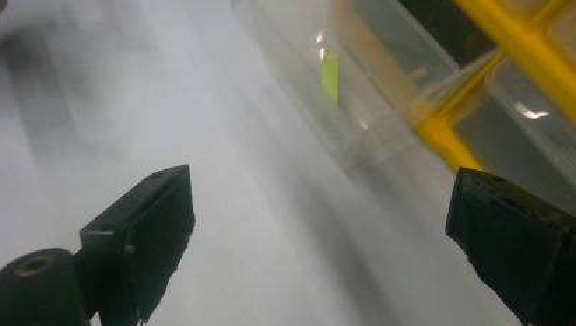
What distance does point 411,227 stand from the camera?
231 mm

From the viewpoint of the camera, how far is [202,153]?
25.5 cm

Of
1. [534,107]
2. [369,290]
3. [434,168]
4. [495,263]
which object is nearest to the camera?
[495,263]

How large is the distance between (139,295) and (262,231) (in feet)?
0.563

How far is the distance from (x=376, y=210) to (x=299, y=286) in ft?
0.268

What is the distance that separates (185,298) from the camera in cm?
22.2

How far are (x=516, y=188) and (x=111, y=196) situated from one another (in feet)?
0.872

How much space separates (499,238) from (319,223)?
16.6 centimetres

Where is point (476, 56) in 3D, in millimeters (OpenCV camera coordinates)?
(104, -59, 168)

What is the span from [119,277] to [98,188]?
8.82 inches

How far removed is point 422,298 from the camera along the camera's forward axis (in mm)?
216

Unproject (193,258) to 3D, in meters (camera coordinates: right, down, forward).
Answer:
(-0.072, 0.072, 0.231)

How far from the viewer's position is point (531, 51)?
0.455ft

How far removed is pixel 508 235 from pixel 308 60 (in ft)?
0.778

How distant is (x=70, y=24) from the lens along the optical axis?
30.1 cm

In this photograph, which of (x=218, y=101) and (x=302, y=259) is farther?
(x=218, y=101)

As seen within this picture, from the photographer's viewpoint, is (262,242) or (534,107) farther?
(262,242)

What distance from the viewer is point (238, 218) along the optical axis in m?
0.238

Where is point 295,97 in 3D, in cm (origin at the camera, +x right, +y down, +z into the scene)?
(0.7, -5.8, 26.7)

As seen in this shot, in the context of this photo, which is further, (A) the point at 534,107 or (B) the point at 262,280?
(B) the point at 262,280

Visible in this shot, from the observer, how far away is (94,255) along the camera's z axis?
0.198ft

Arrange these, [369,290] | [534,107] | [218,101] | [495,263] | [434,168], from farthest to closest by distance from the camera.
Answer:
1. [218,101]
2. [434,168]
3. [369,290]
4. [534,107]
5. [495,263]

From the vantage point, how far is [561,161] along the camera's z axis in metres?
0.146
